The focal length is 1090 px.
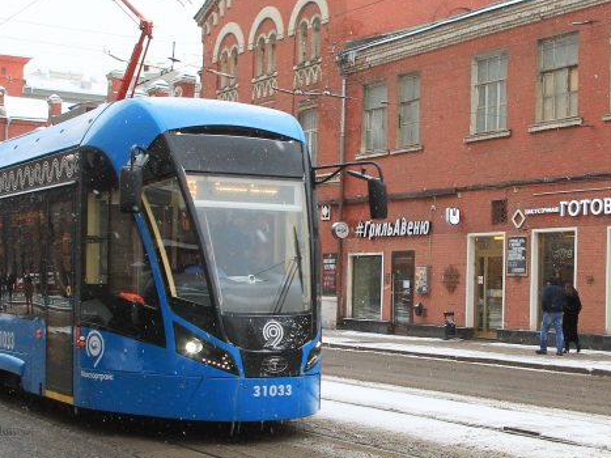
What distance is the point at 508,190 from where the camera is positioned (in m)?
27.1

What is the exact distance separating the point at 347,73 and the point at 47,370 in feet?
75.5

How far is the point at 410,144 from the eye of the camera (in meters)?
31.0

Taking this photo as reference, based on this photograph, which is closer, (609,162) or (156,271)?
(156,271)

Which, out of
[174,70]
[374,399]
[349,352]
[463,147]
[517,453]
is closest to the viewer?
[517,453]

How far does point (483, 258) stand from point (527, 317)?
2.41 meters

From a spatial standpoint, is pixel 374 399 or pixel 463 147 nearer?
pixel 374 399

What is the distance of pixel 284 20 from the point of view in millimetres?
37080

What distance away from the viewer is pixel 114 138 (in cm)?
1079

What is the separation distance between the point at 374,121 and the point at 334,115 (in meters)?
1.87

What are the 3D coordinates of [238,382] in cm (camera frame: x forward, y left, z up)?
(974, 59, -137)

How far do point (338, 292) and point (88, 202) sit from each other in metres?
23.2

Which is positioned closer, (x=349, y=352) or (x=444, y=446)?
(x=444, y=446)

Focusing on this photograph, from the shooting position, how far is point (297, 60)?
3620 cm

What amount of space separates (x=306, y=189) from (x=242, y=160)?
77 centimetres

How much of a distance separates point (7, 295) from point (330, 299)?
69.8 ft

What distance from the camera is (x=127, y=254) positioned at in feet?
33.8

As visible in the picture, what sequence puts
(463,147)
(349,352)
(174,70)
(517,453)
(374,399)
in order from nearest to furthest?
(517,453)
(374,399)
(349,352)
(463,147)
(174,70)

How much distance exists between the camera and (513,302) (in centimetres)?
2668

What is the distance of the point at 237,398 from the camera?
9.73 metres

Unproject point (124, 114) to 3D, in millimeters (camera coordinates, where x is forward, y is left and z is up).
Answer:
(10815, 1750, 1115)

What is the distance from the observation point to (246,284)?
9952 mm

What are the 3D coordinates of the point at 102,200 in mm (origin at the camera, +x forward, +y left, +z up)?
(10800, 1964, 272)
